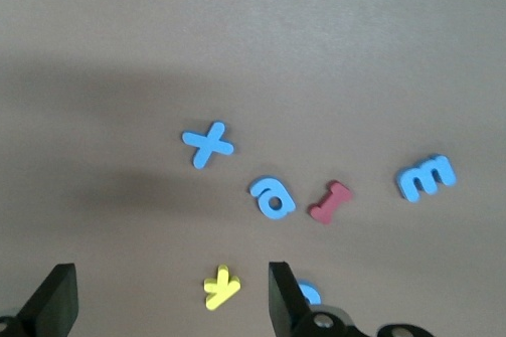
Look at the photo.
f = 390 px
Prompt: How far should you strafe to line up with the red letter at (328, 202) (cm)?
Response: right: 10.8

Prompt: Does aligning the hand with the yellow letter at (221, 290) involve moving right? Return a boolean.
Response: True

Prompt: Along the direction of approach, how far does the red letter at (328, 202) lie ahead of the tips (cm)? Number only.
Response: 12.1

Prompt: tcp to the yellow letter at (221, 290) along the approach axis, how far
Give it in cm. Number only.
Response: 13.2

